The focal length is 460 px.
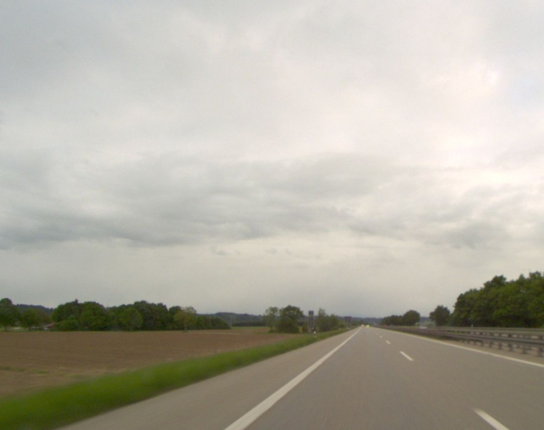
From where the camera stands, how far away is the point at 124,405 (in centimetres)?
981

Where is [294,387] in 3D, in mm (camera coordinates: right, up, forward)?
(589, -4565, 11857)

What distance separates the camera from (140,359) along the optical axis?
5095 cm

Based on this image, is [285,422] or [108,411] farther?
[108,411]

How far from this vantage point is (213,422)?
7.95 m

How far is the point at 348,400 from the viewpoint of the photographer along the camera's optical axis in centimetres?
922

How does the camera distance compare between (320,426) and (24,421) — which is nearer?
(320,426)

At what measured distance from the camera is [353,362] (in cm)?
1867

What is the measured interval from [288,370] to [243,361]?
3.18m

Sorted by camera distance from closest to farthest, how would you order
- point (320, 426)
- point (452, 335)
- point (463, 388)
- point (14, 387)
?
1. point (320, 426)
2. point (463, 388)
3. point (14, 387)
4. point (452, 335)

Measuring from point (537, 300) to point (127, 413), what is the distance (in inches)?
2761

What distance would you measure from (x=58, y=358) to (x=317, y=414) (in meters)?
51.9

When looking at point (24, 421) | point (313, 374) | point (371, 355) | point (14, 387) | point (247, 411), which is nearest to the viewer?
point (24, 421)

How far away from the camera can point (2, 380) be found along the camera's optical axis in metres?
31.1

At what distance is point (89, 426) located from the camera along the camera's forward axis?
8408 mm

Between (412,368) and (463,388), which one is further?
(412,368)

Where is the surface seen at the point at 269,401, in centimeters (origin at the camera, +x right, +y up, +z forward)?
(-8, -409, 984)

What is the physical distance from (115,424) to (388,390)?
20.1 feet

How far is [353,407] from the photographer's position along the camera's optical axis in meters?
8.53

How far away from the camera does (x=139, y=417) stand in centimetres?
896

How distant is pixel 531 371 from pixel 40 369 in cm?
3821

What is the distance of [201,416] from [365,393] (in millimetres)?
3915

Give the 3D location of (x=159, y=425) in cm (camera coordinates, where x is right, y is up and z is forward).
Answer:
(-197, -366, 797)
